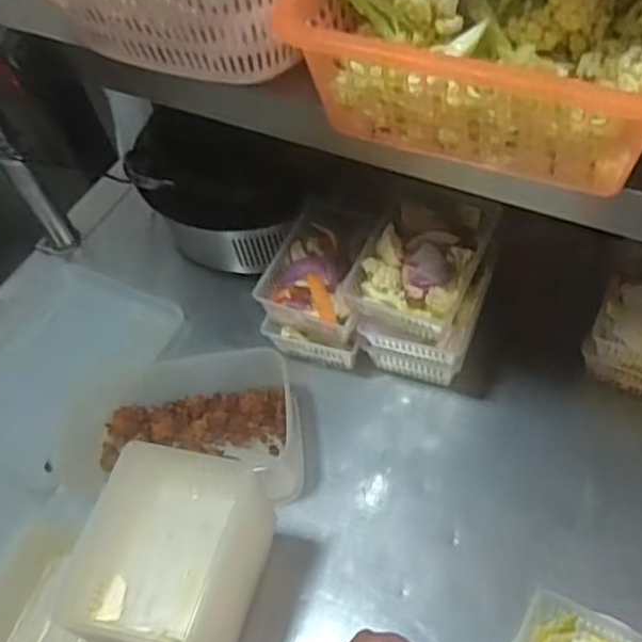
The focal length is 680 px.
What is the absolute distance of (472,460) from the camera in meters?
0.704

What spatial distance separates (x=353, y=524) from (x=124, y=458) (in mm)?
237

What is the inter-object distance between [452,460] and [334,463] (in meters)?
0.128

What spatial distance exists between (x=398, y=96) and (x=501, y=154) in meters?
0.078

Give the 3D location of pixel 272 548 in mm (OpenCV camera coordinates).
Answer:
(-47, 230, 669)

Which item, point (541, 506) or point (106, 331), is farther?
point (106, 331)

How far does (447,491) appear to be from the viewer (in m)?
0.685

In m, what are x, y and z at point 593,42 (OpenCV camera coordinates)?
(0.178, -0.176, 0.454)

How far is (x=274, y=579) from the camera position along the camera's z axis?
64.9 centimetres

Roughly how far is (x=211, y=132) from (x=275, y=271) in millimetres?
227

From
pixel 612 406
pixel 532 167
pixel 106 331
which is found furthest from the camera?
pixel 106 331

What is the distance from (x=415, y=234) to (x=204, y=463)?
0.307m

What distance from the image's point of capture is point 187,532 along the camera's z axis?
58.2 centimetres

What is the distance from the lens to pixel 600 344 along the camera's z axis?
696 mm

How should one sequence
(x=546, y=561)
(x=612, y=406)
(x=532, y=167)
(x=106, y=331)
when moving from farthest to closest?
(x=106, y=331) → (x=612, y=406) → (x=546, y=561) → (x=532, y=167)

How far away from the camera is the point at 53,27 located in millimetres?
703

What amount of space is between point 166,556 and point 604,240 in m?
0.581

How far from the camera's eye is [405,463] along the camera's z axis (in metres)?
0.713

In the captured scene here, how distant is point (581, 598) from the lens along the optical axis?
0.601 meters

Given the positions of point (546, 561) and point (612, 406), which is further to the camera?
point (612, 406)

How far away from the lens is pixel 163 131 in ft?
2.975

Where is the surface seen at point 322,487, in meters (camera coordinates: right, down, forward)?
(0.004, 0.180, 0.712)

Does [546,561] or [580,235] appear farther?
[580,235]
